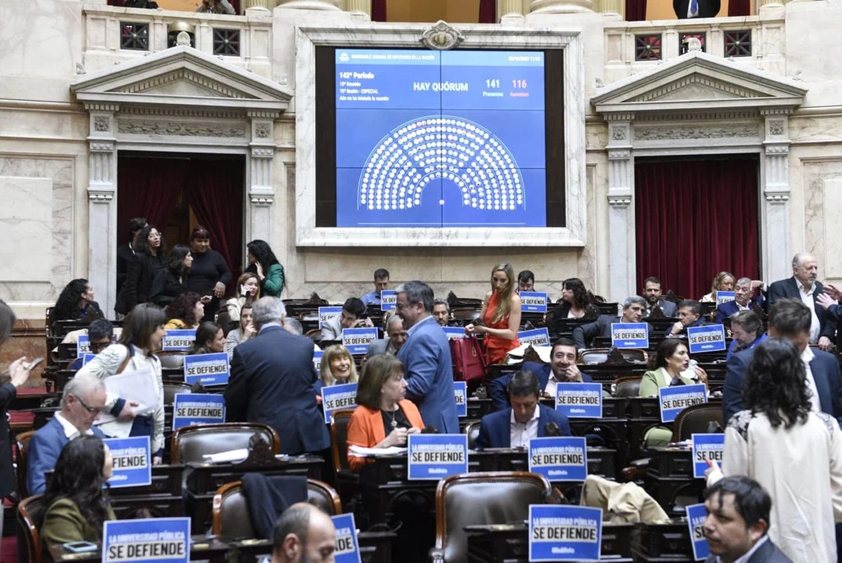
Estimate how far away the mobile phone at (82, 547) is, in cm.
487.9
